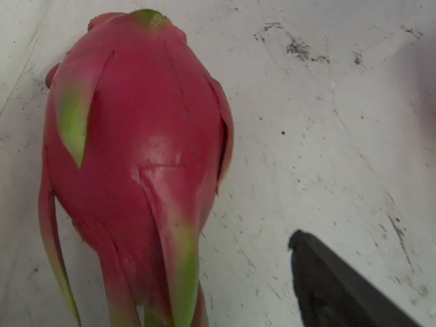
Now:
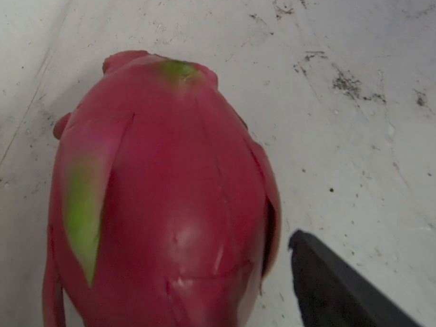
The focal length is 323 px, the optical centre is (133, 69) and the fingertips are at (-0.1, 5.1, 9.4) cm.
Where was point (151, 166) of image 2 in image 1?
[127, 86]
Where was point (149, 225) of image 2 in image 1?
[126, 128]
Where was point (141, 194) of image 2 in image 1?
[119, 107]
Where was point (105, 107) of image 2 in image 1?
[90, 48]
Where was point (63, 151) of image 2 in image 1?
[55, 84]
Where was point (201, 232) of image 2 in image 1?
[167, 134]
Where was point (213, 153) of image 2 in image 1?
[180, 79]
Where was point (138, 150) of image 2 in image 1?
[117, 76]
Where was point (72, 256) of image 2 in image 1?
[64, 150]
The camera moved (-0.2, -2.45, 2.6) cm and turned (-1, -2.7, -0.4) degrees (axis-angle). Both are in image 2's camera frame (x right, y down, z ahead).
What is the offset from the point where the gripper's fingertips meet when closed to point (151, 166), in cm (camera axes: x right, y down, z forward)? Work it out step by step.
Same point in image 1: (127, 86)
Lens distortion: small
Without the rotation = (127, 86) rotated by (1, 2.7, 0.4) degrees = (142, 80)
Parallax in y = 80 - 166 = -86 px
Pixels from centre = 80 - 69 = 11 px
Depth = (focal length · move down - pixels from centre · move ahead) / parallax = (323 · (-2.45) - 11 · 2.6) / (-86) = (-791.35 - 28.6) / (-86) = -819.95 / (-86) = 9.5 cm
Right of the camera ≈ 0.6 cm
Down from the camera ≈ 2.7 cm
From the fingertips = (right, down, depth) - fingertips = (0.6, 2.7, 9.5) - (-0.1, 5.1, 9.4) = (0.7, -2.4, 0.1) cm
Between the fingers? no
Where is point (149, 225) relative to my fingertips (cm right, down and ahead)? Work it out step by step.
Same point in image 1: (126, 128)
Lens distortion: small
Without the rotation = (126, 128) rotated by (1, 2.7, 0.4) degrees = (141, 122)
Parallax in y = 122 - 225 = -103 px
Pixels from centre = 122 - 69 = 53 px
Depth = (focal length · move down - pixels from centre · move ahead) / parallax = (323 · (-2.45) - 53 · 2.6) / (-103) = (-791.35 - 137.8) / (-103) = -929.15 / (-103) = 9.0 cm
Right of the camera ≈ 0.5 cm
Down from the camera ≈ 4.1 cm
From the fingertips = (right, down, depth) - fingertips = (0.5, 4.1, 9.0) - (-0.1, 5.1, 9.4) = (0.6, -1.0, -0.4) cm
Between the fingers? maybe
